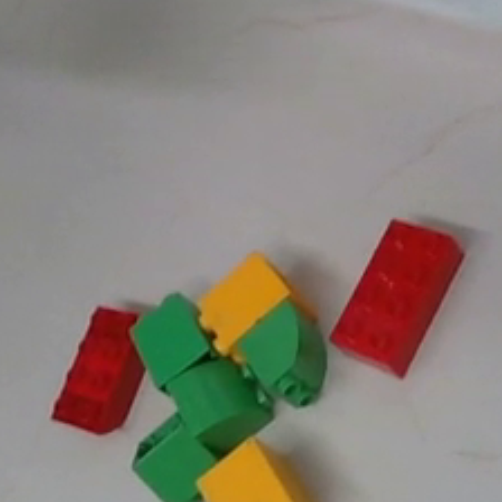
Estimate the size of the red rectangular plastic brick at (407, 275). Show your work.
Actual span: about 6.4 cm
Opposite edges: (366, 359), (431, 229)
Span in the image = sqrt((431 - 366)^2 + (359 - 229)^2) = 145 px
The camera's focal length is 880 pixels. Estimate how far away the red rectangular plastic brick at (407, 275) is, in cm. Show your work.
Depth = focal length * actual span / span in the image = 880 * 6.4 / 145 = 38.8 cm
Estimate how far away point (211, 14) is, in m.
0.548
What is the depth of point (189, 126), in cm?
51.4
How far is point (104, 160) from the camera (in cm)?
53.8
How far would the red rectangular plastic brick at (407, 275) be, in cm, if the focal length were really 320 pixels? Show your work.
Depth = focal length * actual span / span in the image = 320 * 6.4 / 145 = 14.1 cm
